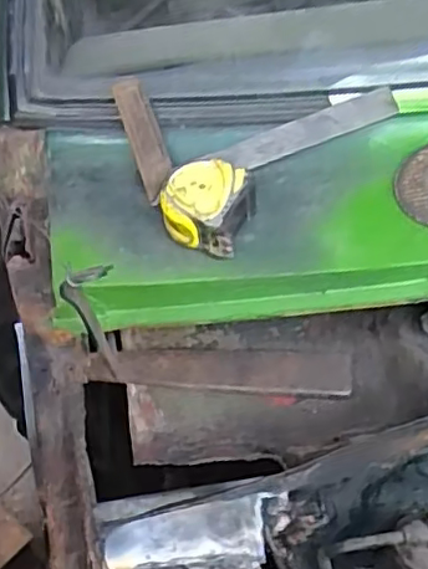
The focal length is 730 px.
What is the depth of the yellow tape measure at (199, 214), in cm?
55.7
